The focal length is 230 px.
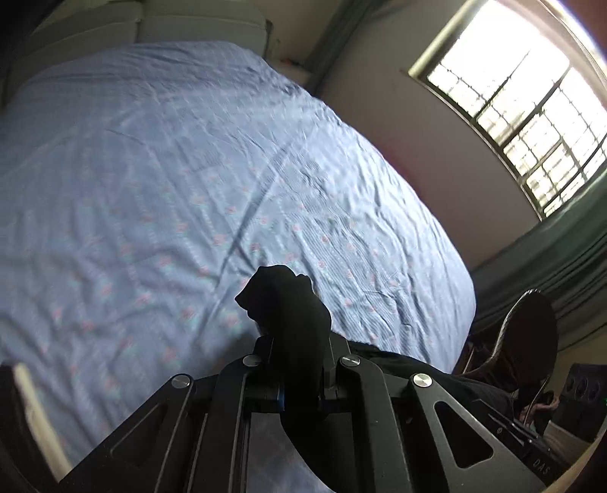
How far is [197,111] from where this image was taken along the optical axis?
52.3 centimetres

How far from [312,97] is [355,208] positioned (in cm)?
74.5

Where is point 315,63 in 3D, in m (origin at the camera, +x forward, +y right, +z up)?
(1.503, 0.133, 1.697)

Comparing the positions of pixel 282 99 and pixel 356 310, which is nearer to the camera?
pixel 356 310

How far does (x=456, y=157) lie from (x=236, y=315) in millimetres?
1663

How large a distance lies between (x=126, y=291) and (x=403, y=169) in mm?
1793

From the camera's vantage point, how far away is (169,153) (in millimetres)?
411

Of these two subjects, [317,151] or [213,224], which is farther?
[317,151]

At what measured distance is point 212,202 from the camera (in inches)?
15.80

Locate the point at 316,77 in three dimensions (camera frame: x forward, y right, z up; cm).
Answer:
(154.1, 13.6, 154.1)

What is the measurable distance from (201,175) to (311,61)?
1.979m

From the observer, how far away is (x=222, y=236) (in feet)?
1.237

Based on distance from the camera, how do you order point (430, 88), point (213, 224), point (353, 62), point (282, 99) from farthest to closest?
1. point (353, 62)
2. point (430, 88)
3. point (282, 99)
4. point (213, 224)

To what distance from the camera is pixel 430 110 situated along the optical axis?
1204 millimetres

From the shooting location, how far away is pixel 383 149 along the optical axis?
62.50 inches

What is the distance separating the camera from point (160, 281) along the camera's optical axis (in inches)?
11.72

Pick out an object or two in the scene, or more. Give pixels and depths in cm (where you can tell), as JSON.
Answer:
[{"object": "pants", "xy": [288, 315]}, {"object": "bed", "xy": [171, 171], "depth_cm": 39.3}, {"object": "dark curtain", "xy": [550, 258]}, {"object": "bright barred window", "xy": [524, 106]}]

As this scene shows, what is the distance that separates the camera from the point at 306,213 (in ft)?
1.597
